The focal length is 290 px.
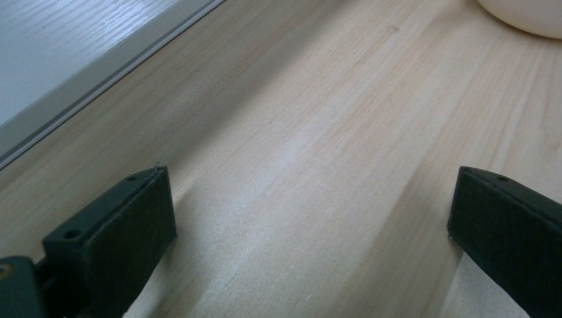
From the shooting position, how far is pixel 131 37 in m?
0.12

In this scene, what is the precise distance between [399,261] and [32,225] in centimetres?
12.4

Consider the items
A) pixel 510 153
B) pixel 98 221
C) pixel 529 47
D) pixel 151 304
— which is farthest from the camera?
pixel 529 47

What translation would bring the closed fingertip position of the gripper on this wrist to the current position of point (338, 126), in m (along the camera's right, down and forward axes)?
(0.013, -0.020, 0.003)

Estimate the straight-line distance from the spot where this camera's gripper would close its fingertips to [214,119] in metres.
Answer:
0.04

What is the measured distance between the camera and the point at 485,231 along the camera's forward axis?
7.3cm

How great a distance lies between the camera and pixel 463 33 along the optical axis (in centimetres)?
14.0

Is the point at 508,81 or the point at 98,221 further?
the point at 508,81

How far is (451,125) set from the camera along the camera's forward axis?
11.6 cm

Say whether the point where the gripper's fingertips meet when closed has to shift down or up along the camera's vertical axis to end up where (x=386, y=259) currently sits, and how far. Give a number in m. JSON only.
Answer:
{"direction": "down", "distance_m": 0.026}

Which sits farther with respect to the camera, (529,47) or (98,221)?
(529,47)

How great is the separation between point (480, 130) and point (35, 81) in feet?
0.57

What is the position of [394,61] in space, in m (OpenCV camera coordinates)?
(0.053, -0.045, 0.132)

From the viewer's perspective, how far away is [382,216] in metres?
0.10

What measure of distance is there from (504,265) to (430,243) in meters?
0.03

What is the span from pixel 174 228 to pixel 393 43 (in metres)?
0.13

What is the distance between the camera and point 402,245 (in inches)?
3.71

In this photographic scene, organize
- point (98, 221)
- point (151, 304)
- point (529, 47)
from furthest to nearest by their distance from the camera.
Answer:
point (529, 47) → point (151, 304) → point (98, 221)

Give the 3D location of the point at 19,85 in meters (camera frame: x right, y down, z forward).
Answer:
(-0.098, -0.027, 0.107)

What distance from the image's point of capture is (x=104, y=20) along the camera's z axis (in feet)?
0.40

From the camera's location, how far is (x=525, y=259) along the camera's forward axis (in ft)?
0.21

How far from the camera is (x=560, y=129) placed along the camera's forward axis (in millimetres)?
115

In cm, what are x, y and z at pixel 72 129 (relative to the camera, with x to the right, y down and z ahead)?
(-8.4, -1.2, 11.6)

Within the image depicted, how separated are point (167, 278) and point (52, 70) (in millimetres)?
91

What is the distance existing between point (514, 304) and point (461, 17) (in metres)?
0.13

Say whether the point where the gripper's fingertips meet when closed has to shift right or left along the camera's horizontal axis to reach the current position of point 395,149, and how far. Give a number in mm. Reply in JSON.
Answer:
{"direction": "right", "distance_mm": 34}

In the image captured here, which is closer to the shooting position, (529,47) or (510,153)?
(510,153)
